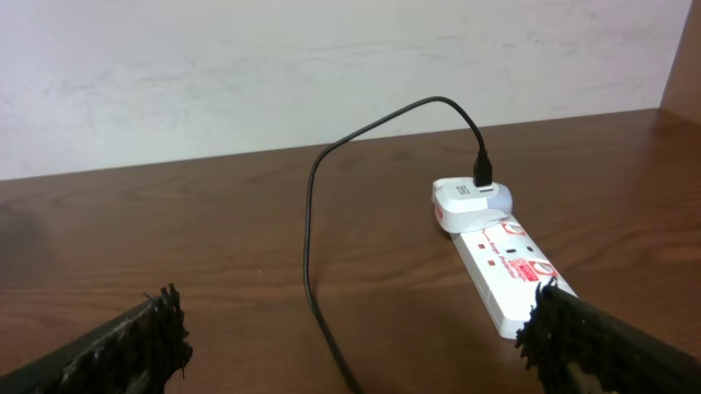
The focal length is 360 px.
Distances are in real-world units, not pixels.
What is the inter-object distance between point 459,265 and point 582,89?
1.521 feet

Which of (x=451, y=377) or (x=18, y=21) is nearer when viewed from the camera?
(x=451, y=377)

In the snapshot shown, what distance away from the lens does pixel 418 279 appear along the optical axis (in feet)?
1.068

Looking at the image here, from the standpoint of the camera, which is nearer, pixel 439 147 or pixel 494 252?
pixel 494 252

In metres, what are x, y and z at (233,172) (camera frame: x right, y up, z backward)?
(-0.180, 0.037, -0.564)

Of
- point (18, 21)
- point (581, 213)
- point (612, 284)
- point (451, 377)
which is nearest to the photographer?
point (451, 377)

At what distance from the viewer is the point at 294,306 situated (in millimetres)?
313

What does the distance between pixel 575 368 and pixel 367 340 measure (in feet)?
0.700

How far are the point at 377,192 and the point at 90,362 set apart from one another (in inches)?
16.11

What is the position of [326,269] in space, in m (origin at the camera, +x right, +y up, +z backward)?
(-0.020, -0.073, -0.350)

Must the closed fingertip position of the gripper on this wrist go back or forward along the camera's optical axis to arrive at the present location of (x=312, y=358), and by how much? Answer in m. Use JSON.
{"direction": "forward", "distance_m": 0.173}

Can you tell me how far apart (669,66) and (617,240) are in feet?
1.455

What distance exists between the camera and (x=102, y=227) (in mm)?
462

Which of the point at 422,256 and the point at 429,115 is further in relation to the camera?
the point at 429,115

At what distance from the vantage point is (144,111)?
0.580 meters

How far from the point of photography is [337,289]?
0.327 meters

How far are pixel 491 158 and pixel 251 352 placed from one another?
41.6 cm

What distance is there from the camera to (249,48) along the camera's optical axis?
1.778ft

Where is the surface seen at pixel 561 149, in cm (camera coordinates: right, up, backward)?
(31.6, 6.8, -52.2)

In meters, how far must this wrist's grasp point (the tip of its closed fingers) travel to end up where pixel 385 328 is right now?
0.205

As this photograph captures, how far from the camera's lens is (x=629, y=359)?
0.205ft

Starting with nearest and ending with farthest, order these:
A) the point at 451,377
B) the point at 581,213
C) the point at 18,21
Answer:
the point at 451,377 → the point at 581,213 → the point at 18,21

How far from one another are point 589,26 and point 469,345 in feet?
1.801

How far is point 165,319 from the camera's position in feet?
0.293

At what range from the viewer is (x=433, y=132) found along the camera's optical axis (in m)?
0.613

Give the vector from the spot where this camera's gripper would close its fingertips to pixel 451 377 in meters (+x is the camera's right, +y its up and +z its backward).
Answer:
(0.073, -0.091, -0.150)

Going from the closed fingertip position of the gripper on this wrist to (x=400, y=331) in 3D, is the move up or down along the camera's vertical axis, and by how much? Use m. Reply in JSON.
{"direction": "down", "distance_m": 0.073}
